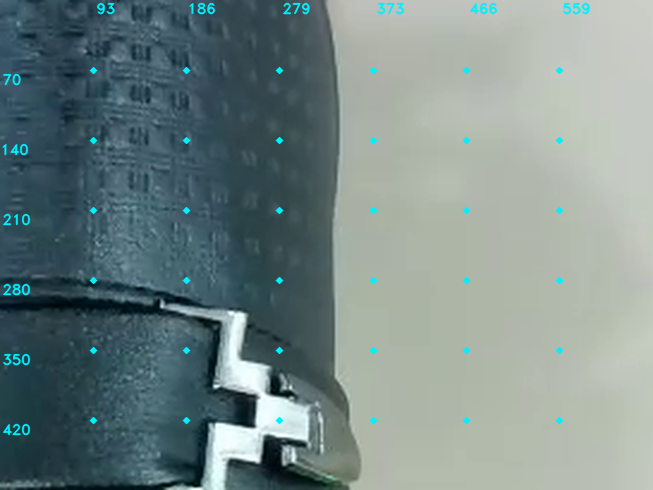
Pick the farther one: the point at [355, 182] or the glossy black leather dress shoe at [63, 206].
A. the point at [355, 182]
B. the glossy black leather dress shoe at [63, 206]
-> A.
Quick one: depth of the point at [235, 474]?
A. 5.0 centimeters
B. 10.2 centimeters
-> B.
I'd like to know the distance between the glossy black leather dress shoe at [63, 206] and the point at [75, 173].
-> 0.4 centimeters.
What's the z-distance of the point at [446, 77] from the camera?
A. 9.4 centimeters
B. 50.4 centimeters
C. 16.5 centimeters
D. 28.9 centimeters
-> D.
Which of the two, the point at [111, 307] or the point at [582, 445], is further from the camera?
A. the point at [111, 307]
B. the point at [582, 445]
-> B.
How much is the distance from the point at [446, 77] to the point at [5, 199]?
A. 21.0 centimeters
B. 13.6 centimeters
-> A.
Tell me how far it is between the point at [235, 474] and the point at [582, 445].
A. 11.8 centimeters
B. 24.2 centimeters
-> B.
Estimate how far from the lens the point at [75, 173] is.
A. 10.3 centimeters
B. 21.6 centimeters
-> A.
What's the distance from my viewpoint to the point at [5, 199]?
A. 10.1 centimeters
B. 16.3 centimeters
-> A.
